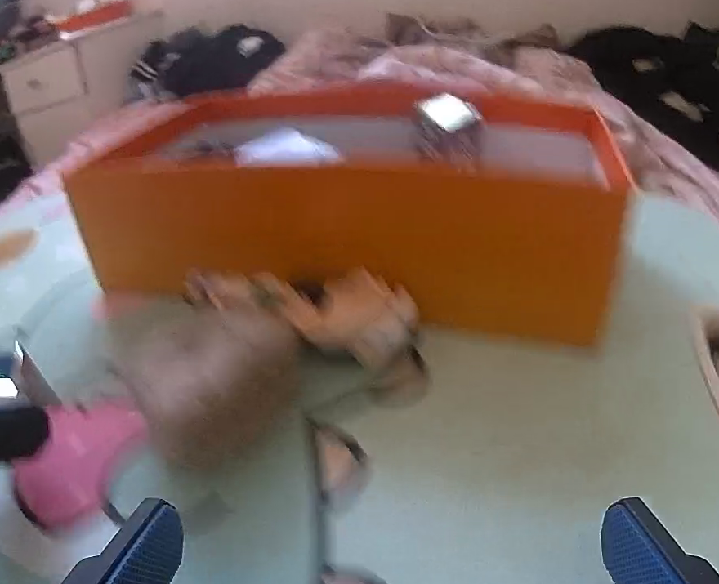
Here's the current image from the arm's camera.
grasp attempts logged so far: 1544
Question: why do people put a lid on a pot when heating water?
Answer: It traps heat and steam, so the water boils faster.

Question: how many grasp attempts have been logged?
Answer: 1544 grasp attempts have been logged so far.

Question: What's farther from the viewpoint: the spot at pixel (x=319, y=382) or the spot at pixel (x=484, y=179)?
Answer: The spot at pixel (x=319, y=382) is the more distant one.

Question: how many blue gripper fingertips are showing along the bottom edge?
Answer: There are two, one on each side.

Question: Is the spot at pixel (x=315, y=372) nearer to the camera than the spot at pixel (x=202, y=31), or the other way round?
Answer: The spot at pixel (x=315, y=372) is nearer the lens.

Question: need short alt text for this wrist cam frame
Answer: Orange open box and fuzzy brown item on a pale green surface

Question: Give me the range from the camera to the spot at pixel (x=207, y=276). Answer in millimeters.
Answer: 217 mm, roughly.

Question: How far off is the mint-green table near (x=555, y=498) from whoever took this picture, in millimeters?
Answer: Around 144 mm.

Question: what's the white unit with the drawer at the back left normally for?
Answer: storing clothes or small items

